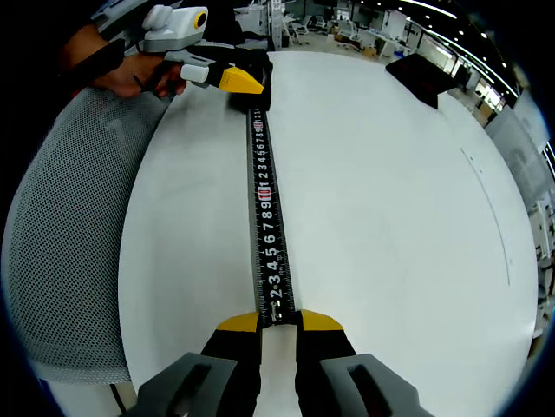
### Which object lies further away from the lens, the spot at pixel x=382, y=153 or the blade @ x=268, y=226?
The spot at pixel x=382, y=153

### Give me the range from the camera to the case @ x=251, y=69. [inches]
Approximately 6.7 inches

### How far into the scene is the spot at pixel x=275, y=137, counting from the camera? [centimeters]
Approximately 19.9 centimeters

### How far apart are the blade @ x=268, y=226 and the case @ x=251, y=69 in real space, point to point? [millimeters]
Approximately 199 millimeters

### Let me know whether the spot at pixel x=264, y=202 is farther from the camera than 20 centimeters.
No

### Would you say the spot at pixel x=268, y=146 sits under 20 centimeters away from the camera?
Yes

